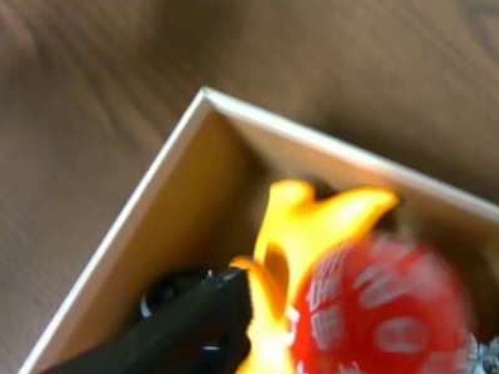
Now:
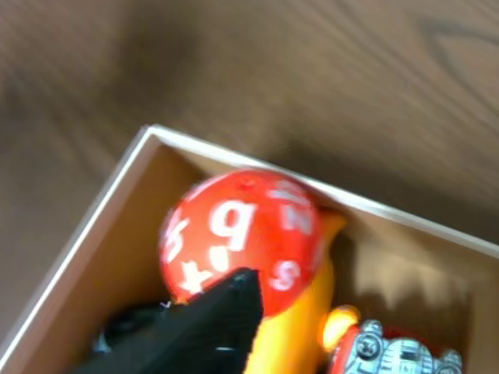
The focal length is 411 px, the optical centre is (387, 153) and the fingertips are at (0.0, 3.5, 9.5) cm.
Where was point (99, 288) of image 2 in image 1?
[143, 255]
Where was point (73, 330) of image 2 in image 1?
[118, 297]
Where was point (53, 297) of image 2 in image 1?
[99, 269]
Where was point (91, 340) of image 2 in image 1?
[133, 307]
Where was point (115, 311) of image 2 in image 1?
[157, 277]
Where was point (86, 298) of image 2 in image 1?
[131, 265]
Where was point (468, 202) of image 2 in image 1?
out of view
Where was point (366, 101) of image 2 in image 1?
[407, 79]
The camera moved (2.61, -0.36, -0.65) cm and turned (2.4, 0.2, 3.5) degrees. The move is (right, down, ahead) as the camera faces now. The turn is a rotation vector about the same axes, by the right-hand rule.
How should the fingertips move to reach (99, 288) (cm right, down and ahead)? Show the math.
Same point in image 1: (143, 255)
Lens distortion: small
Corrected for the turn = (143, 255) rotated by (-2.4, -0.2, -3.5) degrees = (145, 289)
Disparity in x = 145 - 99 = 46 px
Pixels from centre = 145 - 387 = -242 px
Depth = (focal length * move right - pixels from centre * move ahead) / disparity = (411 * 2.61 - (-242) * (-0.65)) / 46 = (1072.71 - 157.3) / 46 = 915.41 / 46 = 19.9 cm
Right of the camera: about -14.2 cm
Down from the camera: about 6.6 cm
From the fingertips = (right, down, depth) - fingertips = (-14.2, 6.6, 19.9) - (0.0, 3.5, 9.5) = (-14.2, 3.1, 10.4) cm
Between the fingers? no
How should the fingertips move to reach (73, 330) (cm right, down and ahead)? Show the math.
Same point in image 1: (118, 297)
Lens distortion: small
Corrected for the turn = (118, 297) rotated by (-2.4, -0.2, -3.5) degrees = (121, 334)
Disparity in x = 121 - 73 = 48 px
Pixels from centre = 121 - 387 = -266 px
Depth = (focal length * move right - pixels from centre * move ahead) / disparity = (411 * 2.61 - (-266) * (-0.65)) / 48 = (1072.71 - 172.9) / 48 = 899.81 / 48 = 18.7 cm
Right of the camera: about -14.5 cm
Down from the camera: about 8.1 cm
From the fingertips = (right, down, depth) - fingertips = (-14.5, 8.1, 18.7) - (0.0, 3.5, 9.5) = (-14.5, 4.6, 9.2) cm
Between the fingers? no
